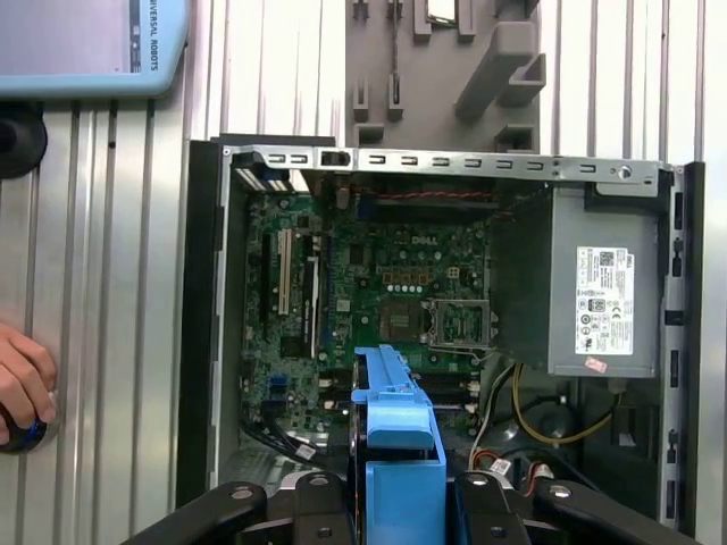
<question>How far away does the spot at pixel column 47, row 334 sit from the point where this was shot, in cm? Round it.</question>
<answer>48 centimetres</answer>
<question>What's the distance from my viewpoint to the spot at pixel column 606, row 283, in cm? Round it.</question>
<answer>32 centimetres</answer>
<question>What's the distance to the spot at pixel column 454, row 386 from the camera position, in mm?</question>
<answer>457 millimetres</answer>
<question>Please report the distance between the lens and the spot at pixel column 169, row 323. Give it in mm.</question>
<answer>480 millimetres</answer>
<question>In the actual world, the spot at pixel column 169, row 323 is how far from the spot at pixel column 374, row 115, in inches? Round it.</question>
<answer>12 inches</answer>
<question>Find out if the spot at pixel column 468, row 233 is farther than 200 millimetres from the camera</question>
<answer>yep</answer>
